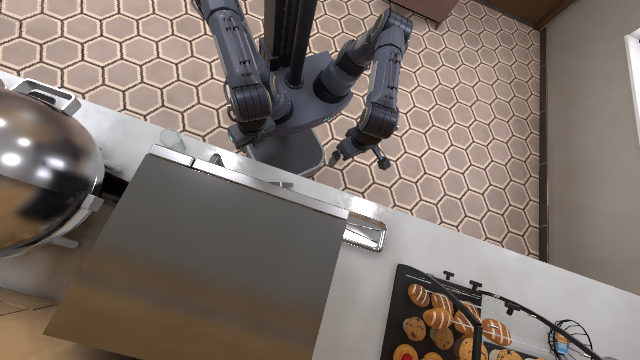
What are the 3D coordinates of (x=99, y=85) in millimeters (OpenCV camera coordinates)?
(-1572, -674, 1851)

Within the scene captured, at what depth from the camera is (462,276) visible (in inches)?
44.72

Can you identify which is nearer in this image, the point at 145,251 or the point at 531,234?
the point at 145,251

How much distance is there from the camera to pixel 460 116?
2.484 m

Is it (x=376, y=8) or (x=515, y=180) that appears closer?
(x=515, y=180)

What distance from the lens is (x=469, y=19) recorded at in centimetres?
290.6

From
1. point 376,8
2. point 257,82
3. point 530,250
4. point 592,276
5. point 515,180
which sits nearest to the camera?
point 257,82

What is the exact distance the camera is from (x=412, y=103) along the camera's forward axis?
2.404 metres

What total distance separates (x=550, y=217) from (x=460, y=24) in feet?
7.112

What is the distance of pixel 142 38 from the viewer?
2.019 meters

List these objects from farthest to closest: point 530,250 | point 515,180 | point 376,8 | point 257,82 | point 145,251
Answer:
point 376,8, point 515,180, point 530,250, point 145,251, point 257,82

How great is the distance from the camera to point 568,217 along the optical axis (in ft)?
6.949

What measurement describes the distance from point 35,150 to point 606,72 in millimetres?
3609

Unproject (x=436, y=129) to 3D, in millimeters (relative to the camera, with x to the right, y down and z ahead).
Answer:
(1068, -463, 2380)

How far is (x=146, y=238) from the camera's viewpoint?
0.603 m

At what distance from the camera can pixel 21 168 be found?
58.4cm

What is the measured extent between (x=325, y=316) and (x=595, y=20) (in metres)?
3.639

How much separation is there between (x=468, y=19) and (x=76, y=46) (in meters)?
3.674

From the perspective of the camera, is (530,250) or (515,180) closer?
(530,250)

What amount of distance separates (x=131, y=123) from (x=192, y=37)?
4.826 feet

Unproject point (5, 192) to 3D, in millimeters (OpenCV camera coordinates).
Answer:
(-700, 28, 578)

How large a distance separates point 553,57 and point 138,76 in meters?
4.008

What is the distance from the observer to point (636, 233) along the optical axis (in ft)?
5.552
